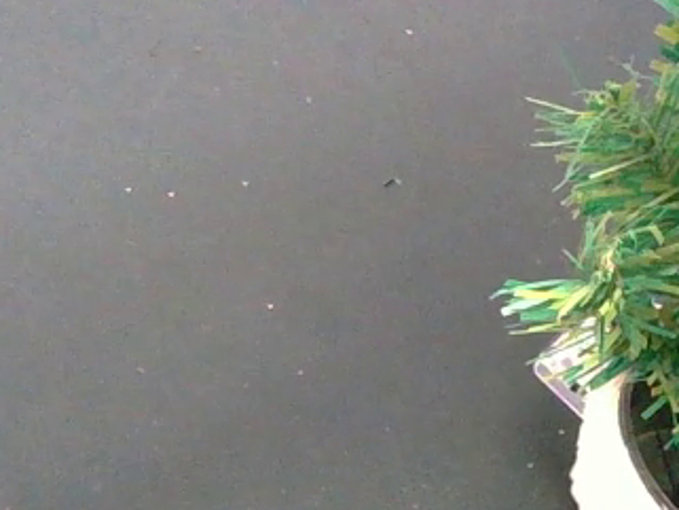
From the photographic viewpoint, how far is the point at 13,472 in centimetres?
31.5

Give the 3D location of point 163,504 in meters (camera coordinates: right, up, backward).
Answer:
(-0.067, -0.094, -0.310)

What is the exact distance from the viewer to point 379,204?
41.4 cm

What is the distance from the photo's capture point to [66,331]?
0.357 m

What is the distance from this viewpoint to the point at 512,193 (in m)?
0.424

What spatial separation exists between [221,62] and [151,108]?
5.1 cm

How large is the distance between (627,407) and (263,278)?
6.96 inches

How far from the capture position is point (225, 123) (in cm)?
44.2

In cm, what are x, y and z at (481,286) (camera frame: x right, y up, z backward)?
(6.6, -1.5, -38.6)

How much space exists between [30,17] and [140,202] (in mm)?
152

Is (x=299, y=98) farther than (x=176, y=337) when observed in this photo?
Yes

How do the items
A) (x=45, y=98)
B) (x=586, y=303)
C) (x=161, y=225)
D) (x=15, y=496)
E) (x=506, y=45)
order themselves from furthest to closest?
(x=506, y=45), (x=45, y=98), (x=161, y=225), (x=15, y=496), (x=586, y=303)

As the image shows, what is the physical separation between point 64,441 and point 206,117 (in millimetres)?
191

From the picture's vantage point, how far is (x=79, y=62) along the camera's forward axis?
0.465m

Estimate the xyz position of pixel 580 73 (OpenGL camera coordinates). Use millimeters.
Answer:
(140, 104, -489)

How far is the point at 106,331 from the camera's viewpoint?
0.358 metres

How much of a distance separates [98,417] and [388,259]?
5.82 inches

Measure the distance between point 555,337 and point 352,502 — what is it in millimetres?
122

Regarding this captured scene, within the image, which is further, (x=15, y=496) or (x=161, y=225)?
(x=161, y=225)

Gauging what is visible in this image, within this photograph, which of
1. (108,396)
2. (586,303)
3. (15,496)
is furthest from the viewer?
(108,396)

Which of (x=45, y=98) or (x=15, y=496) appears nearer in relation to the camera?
(x=15, y=496)

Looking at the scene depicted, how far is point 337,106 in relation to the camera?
45.6 cm

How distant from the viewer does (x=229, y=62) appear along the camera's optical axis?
1.550 feet
